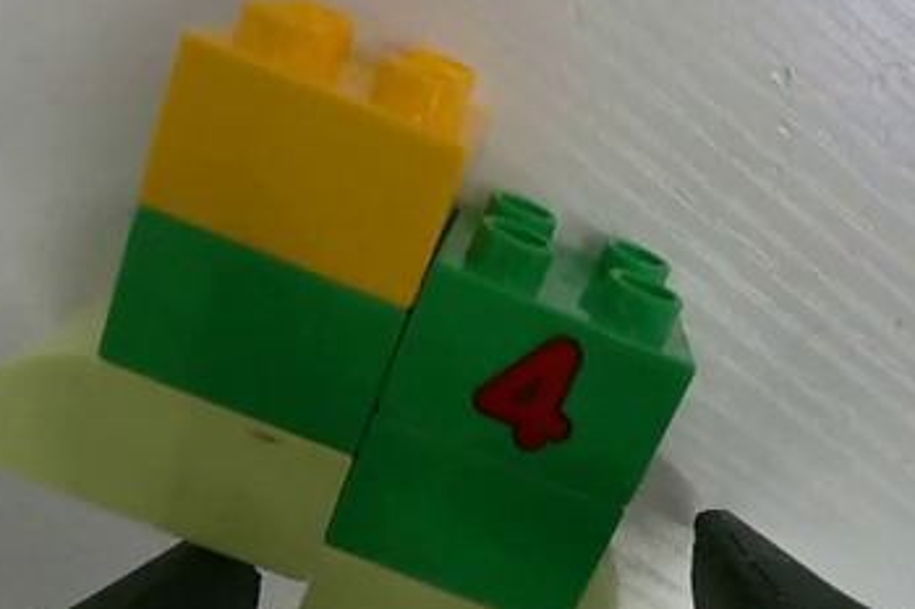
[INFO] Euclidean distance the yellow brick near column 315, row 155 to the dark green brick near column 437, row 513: 0.043 meters
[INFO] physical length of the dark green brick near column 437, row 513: 0.031 meters
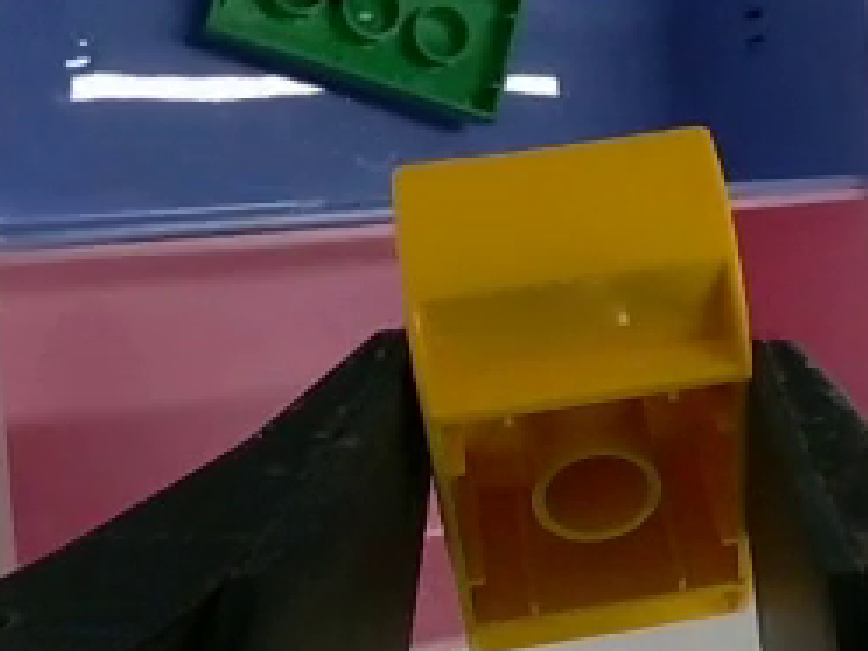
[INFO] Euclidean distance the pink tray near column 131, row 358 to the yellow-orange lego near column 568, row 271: 0.173 meters
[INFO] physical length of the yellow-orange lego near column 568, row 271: 0.052 meters
